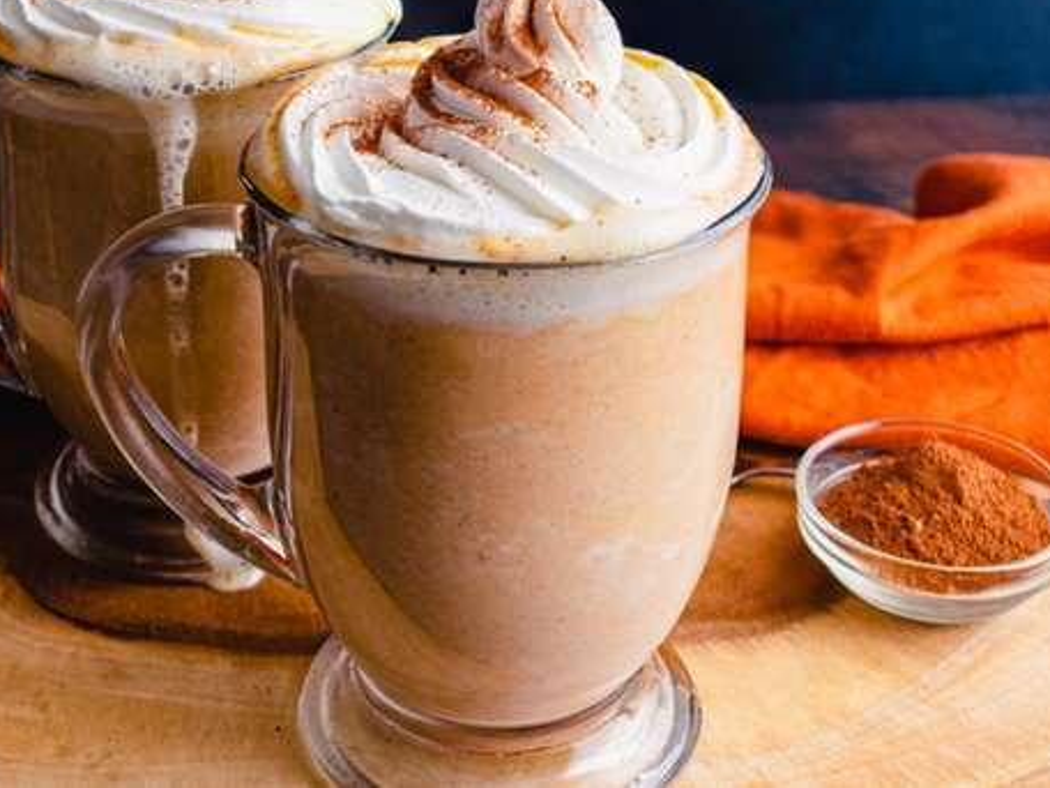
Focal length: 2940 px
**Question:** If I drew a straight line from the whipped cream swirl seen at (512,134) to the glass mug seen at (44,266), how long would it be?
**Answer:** Approximately 130 millimeters.

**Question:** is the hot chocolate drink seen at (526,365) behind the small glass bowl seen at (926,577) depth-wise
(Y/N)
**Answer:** N.

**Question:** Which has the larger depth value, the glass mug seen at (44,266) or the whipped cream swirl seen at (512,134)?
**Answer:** The glass mug is the more distant one.

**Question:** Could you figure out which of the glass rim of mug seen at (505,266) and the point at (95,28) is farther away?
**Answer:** The point at (95,28) is the more distant one.

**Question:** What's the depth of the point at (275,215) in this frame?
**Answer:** It's roughly 507 millimeters from the lens.

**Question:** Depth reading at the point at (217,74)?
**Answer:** The depth is 566 millimeters.

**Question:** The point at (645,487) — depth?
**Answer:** The depth is 517 millimeters.

